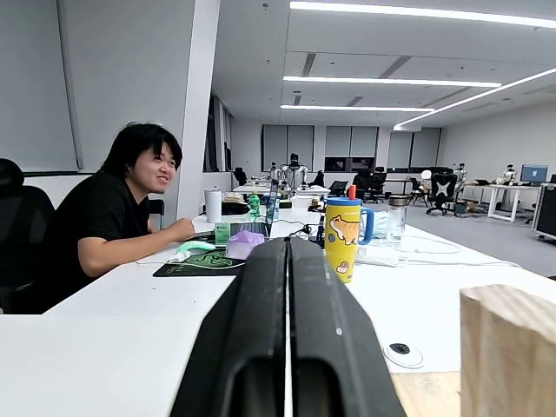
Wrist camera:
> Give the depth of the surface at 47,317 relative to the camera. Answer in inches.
18.9 in.
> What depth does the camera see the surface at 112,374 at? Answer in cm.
35.0 cm.
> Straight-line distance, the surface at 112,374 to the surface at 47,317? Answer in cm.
24.5 cm.
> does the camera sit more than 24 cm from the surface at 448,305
Yes.
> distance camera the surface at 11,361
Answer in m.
0.364 m.
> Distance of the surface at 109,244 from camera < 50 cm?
No.
